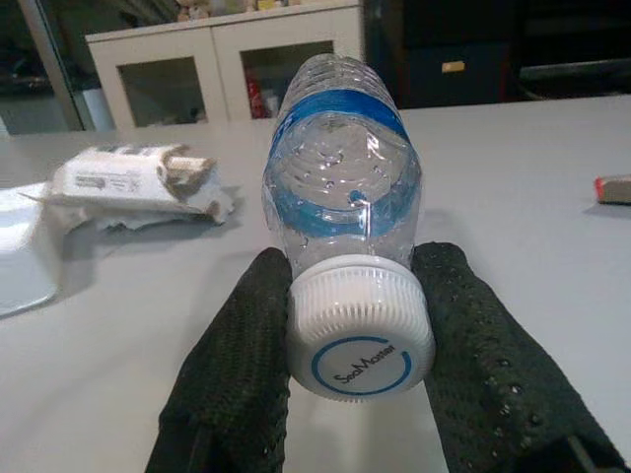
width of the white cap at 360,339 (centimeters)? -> 2.6 cm
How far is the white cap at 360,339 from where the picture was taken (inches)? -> 2.7 in
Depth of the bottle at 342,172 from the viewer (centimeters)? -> 10.4 cm
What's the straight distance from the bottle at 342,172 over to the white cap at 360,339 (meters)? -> 0.049 m
